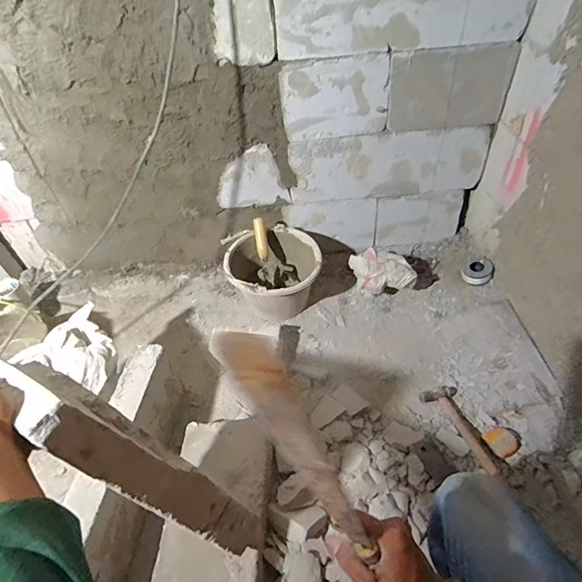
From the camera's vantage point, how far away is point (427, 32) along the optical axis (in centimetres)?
96.6

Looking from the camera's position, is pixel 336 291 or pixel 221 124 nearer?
pixel 221 124

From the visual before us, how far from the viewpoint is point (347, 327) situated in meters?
1.228

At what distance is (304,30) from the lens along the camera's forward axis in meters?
0.952

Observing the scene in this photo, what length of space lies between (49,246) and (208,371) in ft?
2.388

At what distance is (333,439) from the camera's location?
3.124 feet

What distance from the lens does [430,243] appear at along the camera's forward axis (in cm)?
143.1

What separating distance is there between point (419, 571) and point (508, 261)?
96.9 centimetres

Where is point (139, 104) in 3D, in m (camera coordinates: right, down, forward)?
(-0.396, -0.486, 1.045)

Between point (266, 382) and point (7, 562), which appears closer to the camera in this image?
point (7, 562)

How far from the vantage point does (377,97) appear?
1083mm

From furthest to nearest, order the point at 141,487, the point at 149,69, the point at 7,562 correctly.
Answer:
the point at 149,69 → the point at 141,487 → the point at 7,562

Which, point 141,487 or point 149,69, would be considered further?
point 149,69

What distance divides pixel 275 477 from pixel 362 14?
1067mm

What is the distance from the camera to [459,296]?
1.249 m

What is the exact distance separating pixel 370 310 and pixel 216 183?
0.618 metres

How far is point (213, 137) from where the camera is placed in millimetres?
1117

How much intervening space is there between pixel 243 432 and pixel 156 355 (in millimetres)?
280

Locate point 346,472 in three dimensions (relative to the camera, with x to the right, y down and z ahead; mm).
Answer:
(124, 407, 899)

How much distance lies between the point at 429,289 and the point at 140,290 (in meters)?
0.981

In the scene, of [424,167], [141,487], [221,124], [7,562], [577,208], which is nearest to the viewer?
[7,562]

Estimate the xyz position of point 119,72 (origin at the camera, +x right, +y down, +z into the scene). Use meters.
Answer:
(-0.426, -0.543, 0.995)

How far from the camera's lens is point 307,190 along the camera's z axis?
126.4 centimetres
